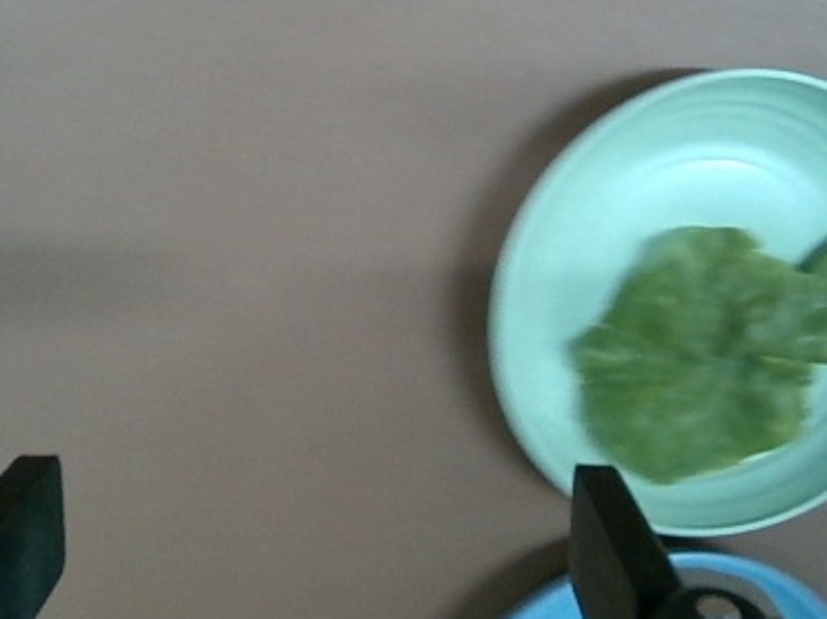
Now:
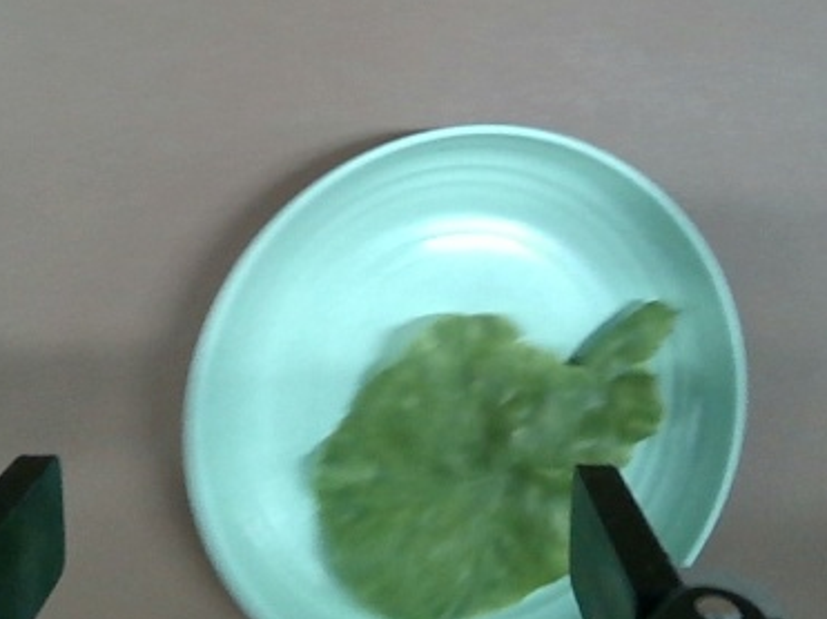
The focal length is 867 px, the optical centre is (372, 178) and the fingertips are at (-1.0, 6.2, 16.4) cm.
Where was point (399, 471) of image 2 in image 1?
[651, 355]
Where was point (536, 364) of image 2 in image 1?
[771, 270]
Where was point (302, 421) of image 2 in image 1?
[570, 313]
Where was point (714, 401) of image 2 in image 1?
out of view
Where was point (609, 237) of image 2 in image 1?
out of view
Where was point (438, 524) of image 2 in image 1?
[682, 398]
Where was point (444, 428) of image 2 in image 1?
[691, 321]
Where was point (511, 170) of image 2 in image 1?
[759, 105]
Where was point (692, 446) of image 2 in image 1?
out of view
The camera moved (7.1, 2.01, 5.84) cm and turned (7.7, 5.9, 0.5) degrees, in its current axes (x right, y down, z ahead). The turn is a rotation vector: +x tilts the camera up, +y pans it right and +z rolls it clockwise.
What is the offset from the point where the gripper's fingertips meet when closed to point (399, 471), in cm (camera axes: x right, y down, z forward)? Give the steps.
In image 1: (651, 355)
Lens distortion: small
Corrected for the turn = (651, 355) rotated by (-7.7, -5.9, -0.5) degrees = (566, 472)
Disparity in x = 566 - 399 = 167 px
Pixels from centre = 566 - 372 = 194 px
Depth = (focal length * move right - pixels from centre * move ahead) / disparity = (867 * 7.1 - 194 * 5.84) / 167 = (6155.7 - 1132.96) / 167 = 5022.74 / 167 = 30.1 cm
Right of the camera = (x - centre x) * depth / focal length = (399 - 372) * 30.1 / 867 = 0.9 cm
Down from the camera = (y - centre y) * depth / focal length = (471 - 178) * 30.1 / 867 = 10.2 cm
Offset = (right, down, depth) - fingertips = (0.9, 10.2, 30.1) - (-1.0, 6.2, 16.4) = (1.9, 4.0, 13.7) cm
Between the fingers? no
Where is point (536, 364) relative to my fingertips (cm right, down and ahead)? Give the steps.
In image 1: (771, 270)
Lens distortion: small
Corrected for the turn = (771, 270) rotated by (-7.7, -5.9, -0.5) degrees = (676, 381)
Disparity in x = 676 - 536 = 140 px
Pixels from centre = 676 - 372 = 304 px
Depth = (focal length * move right - pixels from centre * move ahead) / disparity = (867 * 7.1 - 304 * 5.84) / 140 = (6155.7 - 1775.36) / 140 = 4380.34 / 140 = 31.3 cm
Right of the camera = (x - centre x) * depth / focal length = (536 - 372) * 31.3 / 867 = 5.9 cm
Down from the camera = (y - centre y) * depth / focal length = (364 - 178) * 31.3 / 867 = 6.7 cm
Offset = (right, down, depth) - fingertips = (5.9, 6.7, 31.3) - (-1.0, 6.2, 16.4) = (6.9, 0.5, 14.9) cm
Between the fingers? no
